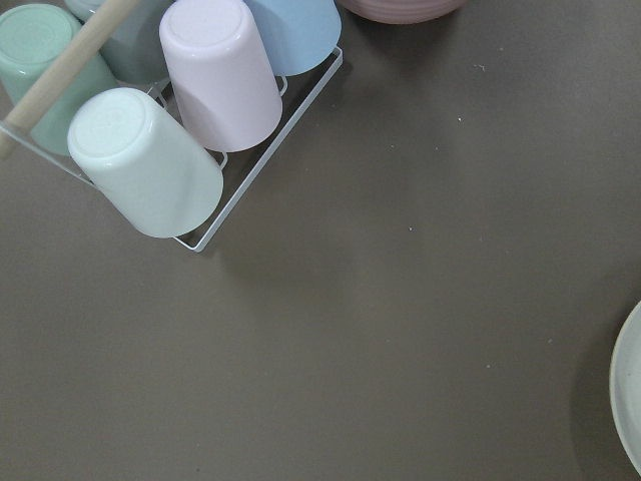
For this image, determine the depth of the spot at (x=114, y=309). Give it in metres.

The camera is 0.410 m from the spot at (x=114, y=309).

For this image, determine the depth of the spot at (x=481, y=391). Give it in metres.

The camera is 0.375 m from the spot at (x=481, y=391).

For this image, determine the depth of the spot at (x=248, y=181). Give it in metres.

The camera is 0.418 m from the spot at (x=248, y=181).

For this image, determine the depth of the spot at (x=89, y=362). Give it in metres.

The camera is 0.403 m from the spot at (x=89, y=362).

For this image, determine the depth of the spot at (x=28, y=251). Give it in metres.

The camera is 0.427 m from the spot at (x=28, y=251).

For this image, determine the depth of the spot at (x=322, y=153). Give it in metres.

The camera is 0.424 m from the spot at (x=322, y=153).

